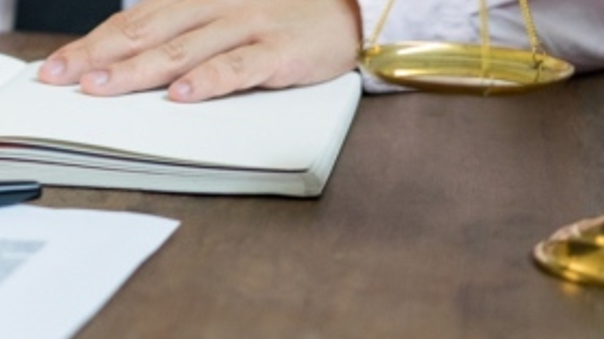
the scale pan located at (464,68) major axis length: 8.7 centimetres
